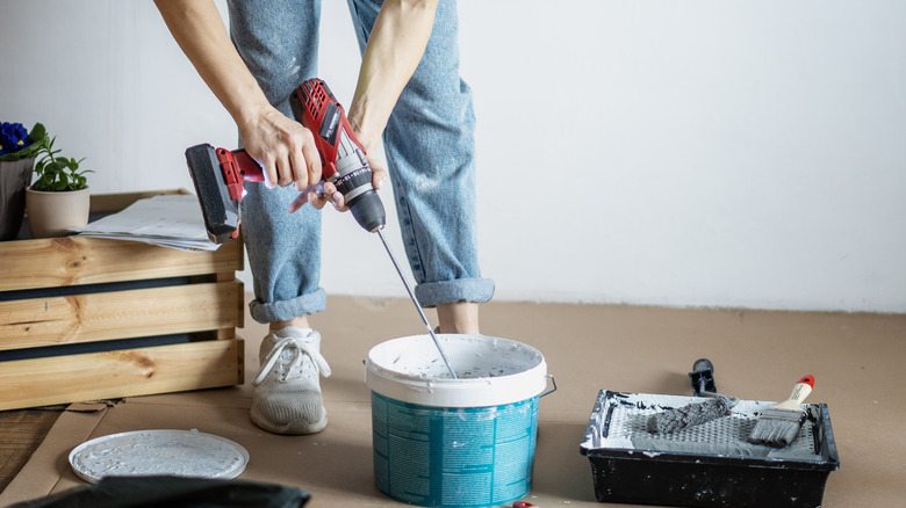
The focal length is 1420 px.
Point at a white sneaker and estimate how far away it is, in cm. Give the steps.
Position in the image: (290, 383)
Edges: (287, 433), (294, 326)
Span in the image = √((294 - 287)² + (433 - 326)²) = 107 px
True span ≈ 17.1 cm
Depth = focal length · true span / span in the image = 1420 · 17.1 / 107 = 226.9 cm
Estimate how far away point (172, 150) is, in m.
2.940
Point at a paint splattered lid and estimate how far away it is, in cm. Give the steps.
Position in the image: (158, 455)
Edges: (70, 457), (246, 455)
Span in the image = √((246 - 70)² + (457 - 455)²) = 176 px
True span ≈ 26.0 cm
Depth = focal length · true span / span in the image = 1420 · 26.0 / 176 = 209.8 cm
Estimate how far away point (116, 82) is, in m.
2.892
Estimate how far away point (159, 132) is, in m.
2.928
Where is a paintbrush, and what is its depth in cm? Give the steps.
Position in the image: (783, 418)
Edges: (762, 443), (813, 376)
Span in the image = √((813 - 762)² + (443 - 376)²) = 84 px
True span ≈ 12.2 cm
Depth = focal length · true span / span in the image = 1420 · 12.2 / 84 = 206.2 cm
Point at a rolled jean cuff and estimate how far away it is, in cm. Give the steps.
Position in the image: (454, 291)
Edges: (416, 295), (493, 288)
Span in the image = √((493 - 416)² + (295 - 288)²) = 77 px
True span ≈ 12.2 cm
Depth = focal length · true span / span in the image = 1420 · 12.2 / 77 = 225.0 cm
